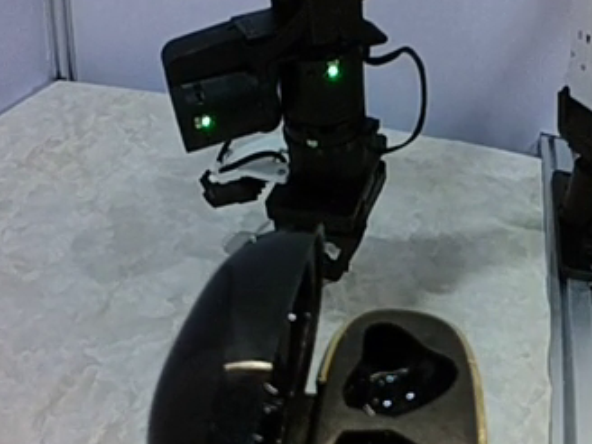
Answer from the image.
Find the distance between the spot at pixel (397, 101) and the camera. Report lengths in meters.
Around 0.813 meters.
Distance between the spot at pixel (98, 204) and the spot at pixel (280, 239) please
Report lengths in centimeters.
Best guess: 53.6 centimeters.
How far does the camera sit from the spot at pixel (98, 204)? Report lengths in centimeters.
Somewhere near 59.2 centimeters.
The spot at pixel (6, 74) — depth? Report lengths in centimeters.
Somewhere near 82.1 centimeters.
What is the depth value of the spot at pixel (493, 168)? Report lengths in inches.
Roughly 26.5 inches from the viewpoint.
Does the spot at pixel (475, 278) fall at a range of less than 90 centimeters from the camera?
yes
